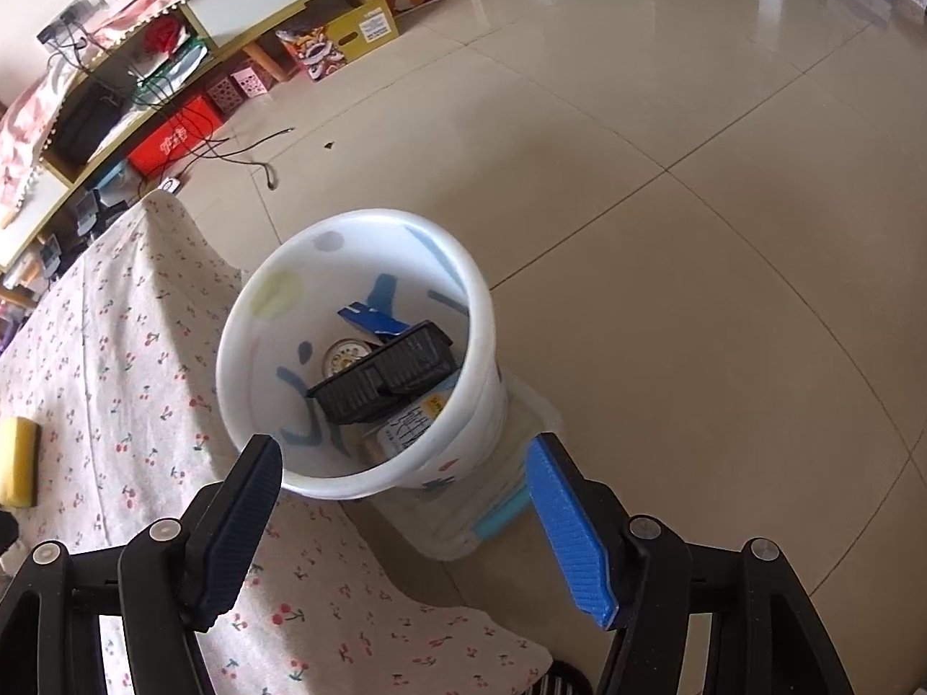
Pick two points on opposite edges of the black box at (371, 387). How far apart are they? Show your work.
Real size ≈ 11.4 cm
Endpoints: (326, 419), (448, 336)
Size in pixels = sqrt((448 - 326)^2 + (419 - 336)^2) = 148 px
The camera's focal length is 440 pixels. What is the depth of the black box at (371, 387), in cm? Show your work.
Depth = focal length * real size / size in pixels = 440 * 11.4 / 148 = 33.9 cm
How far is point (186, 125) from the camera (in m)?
1.036
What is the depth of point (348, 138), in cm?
84.9
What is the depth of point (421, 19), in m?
1.024
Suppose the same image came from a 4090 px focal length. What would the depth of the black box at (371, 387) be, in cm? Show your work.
Depth = focal length * real size / size in pixels = 4090 * 11.4 / 148 = 315.0 cm
